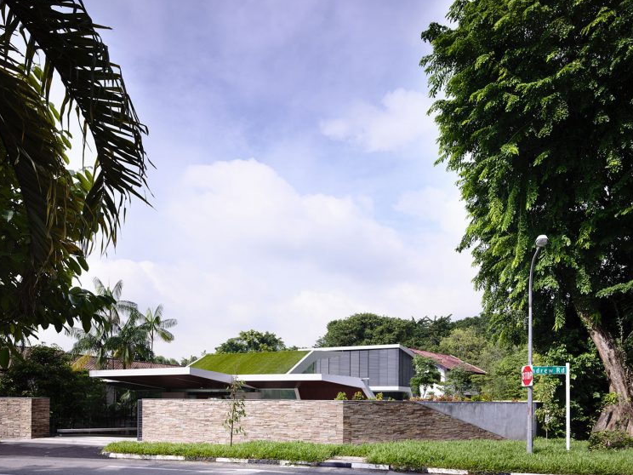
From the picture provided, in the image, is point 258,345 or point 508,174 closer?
point 508,174

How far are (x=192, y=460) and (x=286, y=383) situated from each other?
41.3 ft

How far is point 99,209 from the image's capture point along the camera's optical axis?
14.9 ft

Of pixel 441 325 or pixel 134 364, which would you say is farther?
pixel 441 325

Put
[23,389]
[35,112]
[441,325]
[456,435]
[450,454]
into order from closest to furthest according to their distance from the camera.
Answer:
[35,112] < [450,454] < [456,435] < [23,389] < [441,325]

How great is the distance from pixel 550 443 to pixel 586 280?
5.98m

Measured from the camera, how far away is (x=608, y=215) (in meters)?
20.7

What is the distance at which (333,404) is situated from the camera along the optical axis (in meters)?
20.2

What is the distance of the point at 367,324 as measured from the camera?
70.2m

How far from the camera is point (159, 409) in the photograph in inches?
926

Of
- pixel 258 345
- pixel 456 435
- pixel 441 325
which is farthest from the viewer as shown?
pixel 441 325

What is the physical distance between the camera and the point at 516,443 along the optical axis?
1959cm

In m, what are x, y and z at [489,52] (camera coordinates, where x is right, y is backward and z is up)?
(6.60, -21.94, 7.06)

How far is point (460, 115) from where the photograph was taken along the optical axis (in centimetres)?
2352

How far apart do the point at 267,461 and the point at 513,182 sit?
44.7ft

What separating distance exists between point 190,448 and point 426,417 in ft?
29.6

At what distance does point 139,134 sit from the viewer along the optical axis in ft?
13.9

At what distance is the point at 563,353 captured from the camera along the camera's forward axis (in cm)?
2369

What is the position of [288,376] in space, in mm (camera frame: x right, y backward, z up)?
(-1370, -28083, -6856)

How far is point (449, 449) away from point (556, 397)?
10108 millimetres

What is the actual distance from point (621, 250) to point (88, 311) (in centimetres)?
2131

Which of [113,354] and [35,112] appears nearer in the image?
[35,112]

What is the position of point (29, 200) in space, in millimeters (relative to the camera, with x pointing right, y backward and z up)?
(-2122, -4162, 273)
